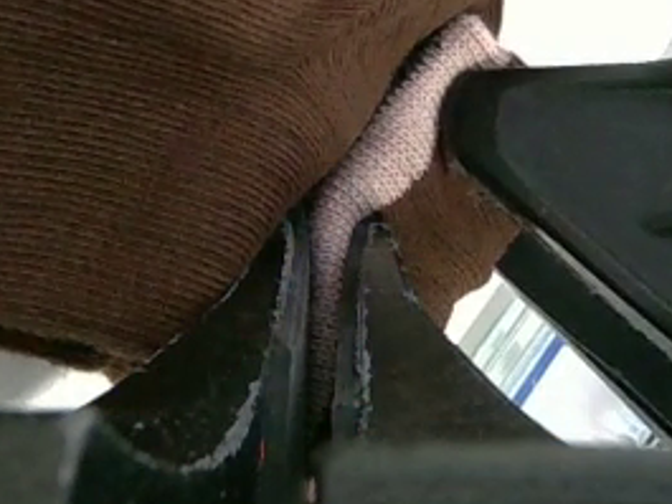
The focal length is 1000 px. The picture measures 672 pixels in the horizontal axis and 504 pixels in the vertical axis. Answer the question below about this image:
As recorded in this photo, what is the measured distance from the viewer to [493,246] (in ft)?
0.538

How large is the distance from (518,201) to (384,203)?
19 mm

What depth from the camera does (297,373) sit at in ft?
0.305

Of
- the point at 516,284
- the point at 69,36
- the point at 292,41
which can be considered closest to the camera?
the point at 69,36

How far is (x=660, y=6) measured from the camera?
0.251 m

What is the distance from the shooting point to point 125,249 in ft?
0.395

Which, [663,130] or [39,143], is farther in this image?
[663,130]

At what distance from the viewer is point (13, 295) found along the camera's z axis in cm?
11.0

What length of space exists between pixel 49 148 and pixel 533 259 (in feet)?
0.337

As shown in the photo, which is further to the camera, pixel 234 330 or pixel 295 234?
pixel 295 234

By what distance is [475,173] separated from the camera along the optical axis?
14.4cm

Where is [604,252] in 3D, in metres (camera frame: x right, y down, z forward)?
(0.036, 0.000, 0.134)

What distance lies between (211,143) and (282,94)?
1.1 cm

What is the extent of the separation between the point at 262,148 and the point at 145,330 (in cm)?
2.7

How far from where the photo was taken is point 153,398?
8.3 centimetres

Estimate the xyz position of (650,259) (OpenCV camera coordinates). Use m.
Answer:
(0.042, 0.001, 0.132)

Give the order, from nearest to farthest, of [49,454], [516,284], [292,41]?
1. [49,454]
2. [292,41]
3. [516,284]

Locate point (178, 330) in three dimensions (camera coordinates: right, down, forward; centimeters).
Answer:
(-2.0, 1.0, 13.1)

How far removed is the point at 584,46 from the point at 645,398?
8.7cm

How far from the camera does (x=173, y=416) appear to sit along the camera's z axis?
3.09 inches

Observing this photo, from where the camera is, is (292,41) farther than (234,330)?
Yes

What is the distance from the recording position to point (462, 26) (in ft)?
0.480

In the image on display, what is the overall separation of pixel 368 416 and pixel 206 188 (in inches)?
2.09
